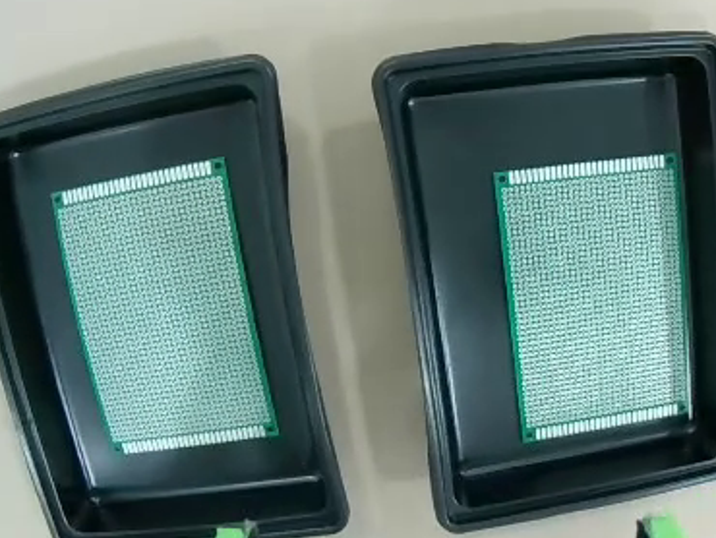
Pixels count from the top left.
Q: the pale green board at pixel (161, 306) or the point at (269, 146) nearer to camera
Options: the pale green board at pixel (161, 306) | the point at (269, 146)
A: the point at (269, 146)
Q: Does the silvery board at pixel (595, 298) lie beyond 20 centimeters of the camera?
Options: No | Yes
A: Yes
Q: What's the depth to the point at (695, 99)?
Options: 46 centimeters | 25 centimeters
A: 25 centimeters
Q: Taking depth into account, what's the distance between the point at (480, 8) and the silvery board at pixel (595, 298)?
Options: 13 centimeters | 28 centimeters
A: 13 centimeters
Q: Give the depth of the point at (480, 8) relative to the camera.
Options: 47 centimeters | 27 centimeters | 82 centimeters
A: 27 centimeters
Q: What's the distance from my viewpoint to the point at (471, 37)?
Options: 27 centimeters | 14 centimeters
A: 27 centimeters
Q: How far is the point at (68, 153) from where the picture was taken?
Options: 12 centimeters | 27 centimeters | 18 centimeters
A: 27 centimeters
